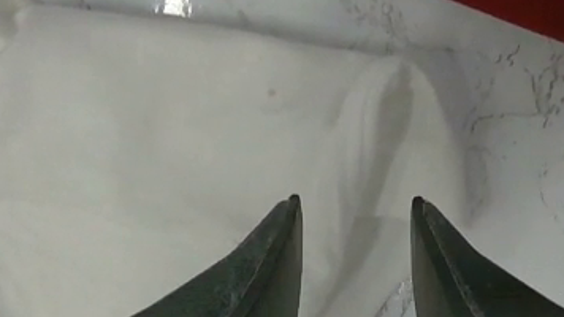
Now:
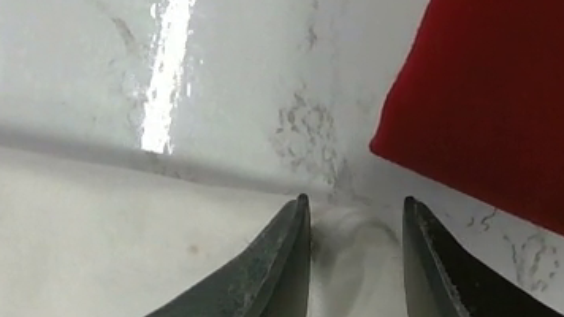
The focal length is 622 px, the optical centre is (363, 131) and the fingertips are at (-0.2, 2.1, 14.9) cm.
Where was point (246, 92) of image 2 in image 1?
out of view
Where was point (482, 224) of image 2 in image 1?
[508, 60]
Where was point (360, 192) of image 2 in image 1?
[412, 39]
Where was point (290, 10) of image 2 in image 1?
out of view
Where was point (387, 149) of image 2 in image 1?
out of view
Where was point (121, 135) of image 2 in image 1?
[218, 1]
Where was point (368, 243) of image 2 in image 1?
[417, 82]
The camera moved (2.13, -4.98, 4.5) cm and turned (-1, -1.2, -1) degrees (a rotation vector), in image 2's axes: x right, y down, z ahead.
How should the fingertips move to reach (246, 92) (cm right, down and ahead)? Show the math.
In image 1: out of view, so can't triangulate
Depth by eye ≈ 15.8 cm
Right of the camera = (x − centre x) × depth ÷ focal length = (246 − 363) × 15.8 ÷ 622 = -3.0 cm
Down from the camera = (y − centre y) × depth ÷ focal length = (92 − 131) × 15.8 ÷ 622 = -1.0 cm
From the fingertips = (right, down, depth) − fingertips = (-3.0, -1.0, 15.8) − (-0.2, 2.1, 14.9) = (-2.8, -3.1, 0.9) cm
Would the fingertips close on that exact spot? no
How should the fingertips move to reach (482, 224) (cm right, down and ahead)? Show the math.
In image 1: (508, 60)
Lens distortion: small
Corrected for the turn = (508, 60) rotated by (1, 1.2, 1) degrees = (523, 51)
Parallax in y = 51 − 224 = -173 px
Pixels from centre = 51 − 131 = -80 px
Depth = (focal length × move down − pixels from centre × move ahead) ÷ parallax = (622 × (-4.98) − (-80) × 4.5) ÷ (-173) = (-3097.56 − (-360)) ÷ (-173) = -2737.56 ÷ (-173) = 15.8 cm
Right of the camera = (x − centre x) × depth ÷ focal length = (482 − 363) × 15.8 ÷ 622 = 3.0 cm
Down from the camera = (y − centre y) × depth ÷ focal length = (224 − 131) × 15.8 ÷ 622 = 2.4 cm
From the fingertips = (right, down, depth) − fingertips = (3.0, 2.4, 15.8) − (-0.2, 2.1, 14.9) = (3.2, 0.3, 0.9) cm
Would the fingertips close on that exact spot? maybe
